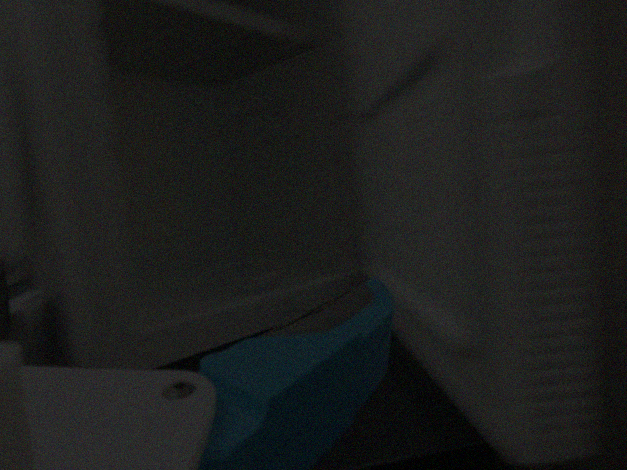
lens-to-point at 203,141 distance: 24.7 inches
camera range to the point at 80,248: 11.8 inches
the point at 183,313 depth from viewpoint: 14.3 inches
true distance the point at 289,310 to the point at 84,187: 8.5 inches
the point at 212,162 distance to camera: 25.2 inches
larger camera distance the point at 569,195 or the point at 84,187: the point at 84,187
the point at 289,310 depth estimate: 16.9 inches
